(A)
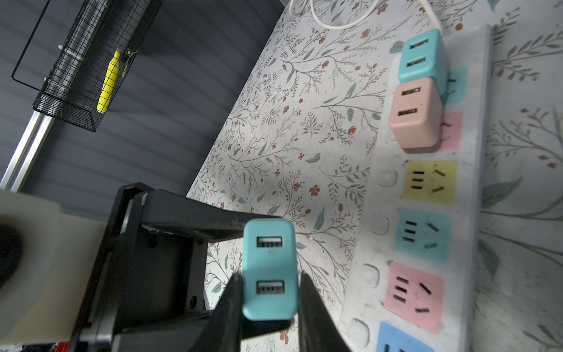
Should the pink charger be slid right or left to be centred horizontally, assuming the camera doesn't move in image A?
left
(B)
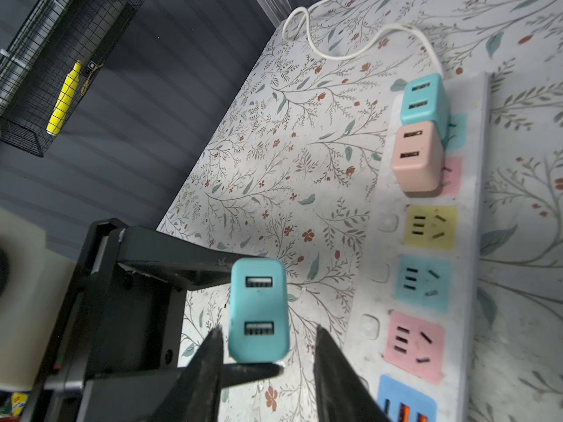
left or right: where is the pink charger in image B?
right
